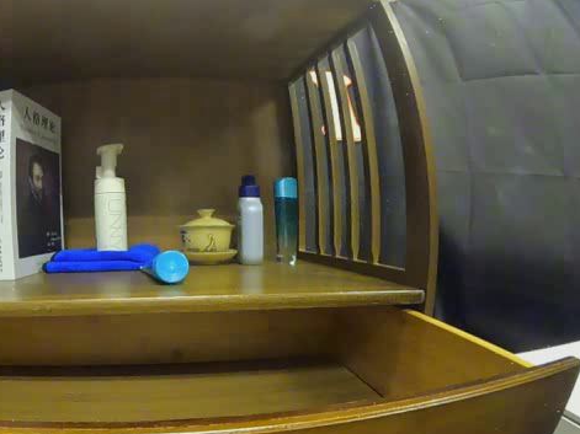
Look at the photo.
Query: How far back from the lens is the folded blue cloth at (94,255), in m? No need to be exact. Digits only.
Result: 0.46
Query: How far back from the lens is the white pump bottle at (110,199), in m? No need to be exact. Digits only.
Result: 0.51
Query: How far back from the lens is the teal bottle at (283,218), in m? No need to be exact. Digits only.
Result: 0.61
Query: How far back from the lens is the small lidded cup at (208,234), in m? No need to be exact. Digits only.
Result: 0.53
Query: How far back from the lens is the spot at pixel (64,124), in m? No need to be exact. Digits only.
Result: 0.59
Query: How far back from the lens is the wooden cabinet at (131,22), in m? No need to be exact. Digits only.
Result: 0.44
